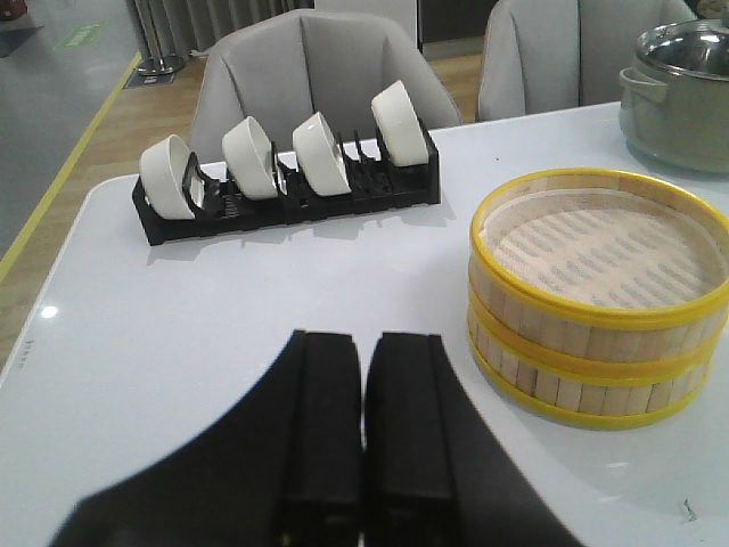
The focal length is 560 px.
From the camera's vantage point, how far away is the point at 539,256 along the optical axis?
520 mm

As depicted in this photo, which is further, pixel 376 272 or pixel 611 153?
pixel 611 153

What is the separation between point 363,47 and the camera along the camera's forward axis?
40.03 inches

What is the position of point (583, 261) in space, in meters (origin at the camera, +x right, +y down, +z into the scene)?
(0.197, 0.012, 0.507)

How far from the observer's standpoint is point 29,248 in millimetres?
2265

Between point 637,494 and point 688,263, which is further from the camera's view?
point 688,263

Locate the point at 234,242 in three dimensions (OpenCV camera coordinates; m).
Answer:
(-0.175, -0.008, 0.744)

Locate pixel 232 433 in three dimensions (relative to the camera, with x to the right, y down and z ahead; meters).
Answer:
(-0.019, 0.027, 0.081)

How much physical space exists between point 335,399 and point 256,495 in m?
0.026

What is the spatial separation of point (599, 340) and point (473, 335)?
14.0cm

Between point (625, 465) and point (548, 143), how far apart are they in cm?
56.6

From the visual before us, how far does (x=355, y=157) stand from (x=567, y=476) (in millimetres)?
602

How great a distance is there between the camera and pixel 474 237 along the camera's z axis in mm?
491

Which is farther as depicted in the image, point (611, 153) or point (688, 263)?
point (611, 153)

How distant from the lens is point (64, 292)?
27.17 inches

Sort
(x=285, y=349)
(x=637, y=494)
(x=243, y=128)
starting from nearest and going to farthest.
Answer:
(x=285, y=349) → (x=637, y=494) → (x=243, y=128)

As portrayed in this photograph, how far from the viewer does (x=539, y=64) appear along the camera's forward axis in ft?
3.559

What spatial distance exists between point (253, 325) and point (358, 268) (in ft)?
0.474

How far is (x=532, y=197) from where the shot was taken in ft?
1.885

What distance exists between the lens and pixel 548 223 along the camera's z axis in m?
0.559

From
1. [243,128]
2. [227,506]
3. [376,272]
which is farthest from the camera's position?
[243,128]

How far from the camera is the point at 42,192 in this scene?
261.2 centimetres

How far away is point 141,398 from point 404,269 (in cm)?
31.5
